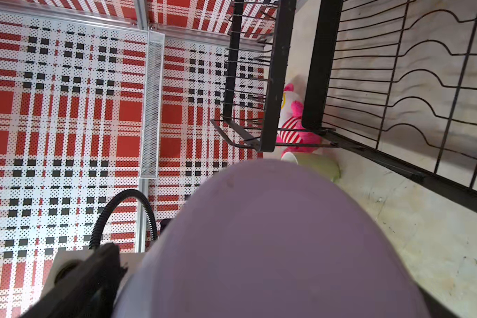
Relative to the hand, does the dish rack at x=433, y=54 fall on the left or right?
Right.
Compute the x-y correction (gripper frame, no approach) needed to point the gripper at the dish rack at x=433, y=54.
26.2 centimeters right / 3.0 centimeters up.
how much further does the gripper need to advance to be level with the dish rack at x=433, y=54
About 25.5 centimeters.
